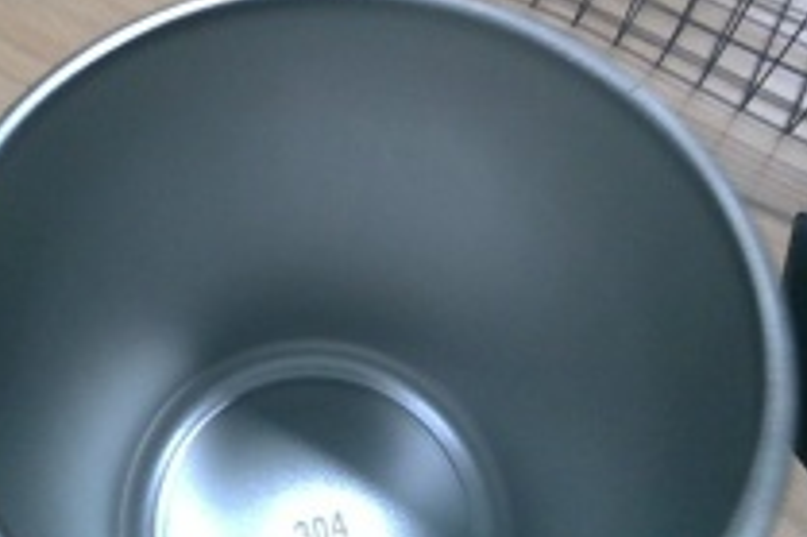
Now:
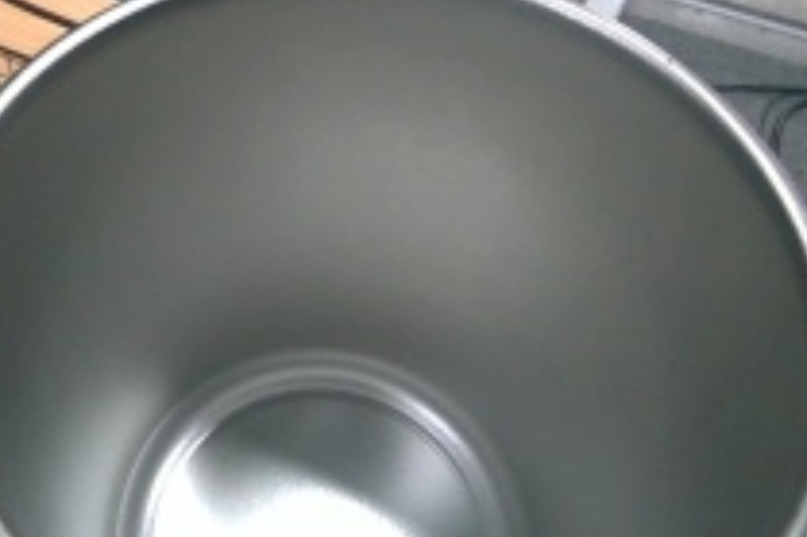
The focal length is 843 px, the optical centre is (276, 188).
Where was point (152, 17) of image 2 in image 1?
moved
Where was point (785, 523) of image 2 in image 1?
on the gripper
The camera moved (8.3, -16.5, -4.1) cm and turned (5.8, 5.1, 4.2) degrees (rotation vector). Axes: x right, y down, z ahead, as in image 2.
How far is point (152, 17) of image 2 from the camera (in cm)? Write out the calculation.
In image 1: it moved, so can't triangulate
Depth ≈ 9.2 cm
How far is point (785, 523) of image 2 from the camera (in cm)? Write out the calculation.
In image 1: it moves with the camera, so can't triangulate
Depth ≈ 6.8 cm
